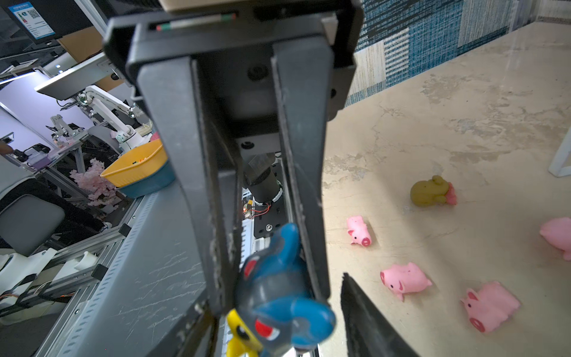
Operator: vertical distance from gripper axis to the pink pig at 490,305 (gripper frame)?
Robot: Down by 9.9 cm.
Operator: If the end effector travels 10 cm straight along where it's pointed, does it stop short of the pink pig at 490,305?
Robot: No.
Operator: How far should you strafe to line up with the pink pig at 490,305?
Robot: Right by 19.7 cm.
